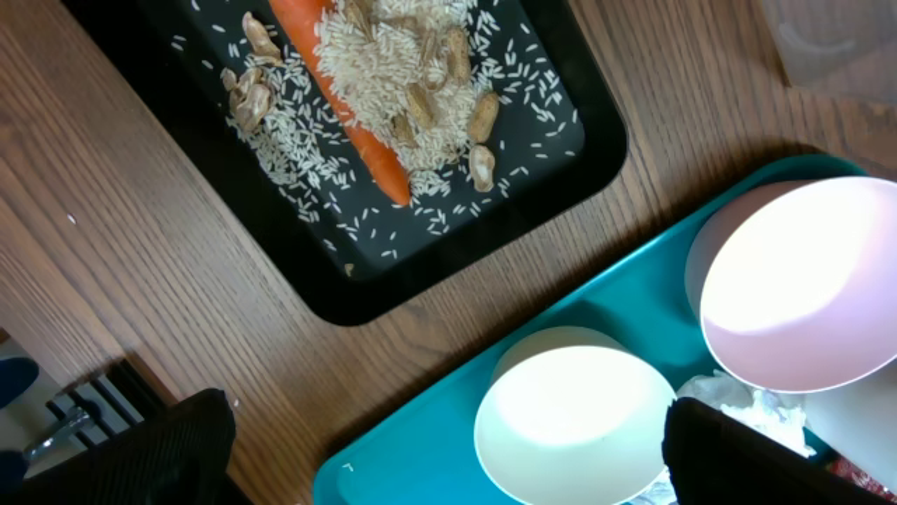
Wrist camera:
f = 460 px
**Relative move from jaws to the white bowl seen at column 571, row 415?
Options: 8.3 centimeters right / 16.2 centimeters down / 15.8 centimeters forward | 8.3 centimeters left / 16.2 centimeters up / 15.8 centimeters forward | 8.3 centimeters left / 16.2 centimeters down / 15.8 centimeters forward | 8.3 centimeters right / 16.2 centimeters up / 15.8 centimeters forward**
8.3 centimeters right / 16.2 centimeters down / 15.8 centimeters forward

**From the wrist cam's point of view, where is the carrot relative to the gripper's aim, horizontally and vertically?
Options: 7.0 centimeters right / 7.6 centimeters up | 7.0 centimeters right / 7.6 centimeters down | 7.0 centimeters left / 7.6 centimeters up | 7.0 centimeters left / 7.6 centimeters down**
7.0 centimeters left / 7.6 centimeters up

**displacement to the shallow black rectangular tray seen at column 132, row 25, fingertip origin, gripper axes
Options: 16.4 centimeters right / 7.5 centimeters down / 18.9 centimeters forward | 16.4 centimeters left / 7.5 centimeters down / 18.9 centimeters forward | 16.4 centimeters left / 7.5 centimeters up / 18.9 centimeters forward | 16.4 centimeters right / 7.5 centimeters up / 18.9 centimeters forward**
16.4 centimeters left / 7.5 centimeters up / 18.9 centimeters forward

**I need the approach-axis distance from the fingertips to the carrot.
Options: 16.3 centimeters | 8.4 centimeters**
16.3 centimeters

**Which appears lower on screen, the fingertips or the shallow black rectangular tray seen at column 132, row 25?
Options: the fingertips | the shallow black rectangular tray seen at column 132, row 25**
the fingertips

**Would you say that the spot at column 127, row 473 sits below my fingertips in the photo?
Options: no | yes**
yes

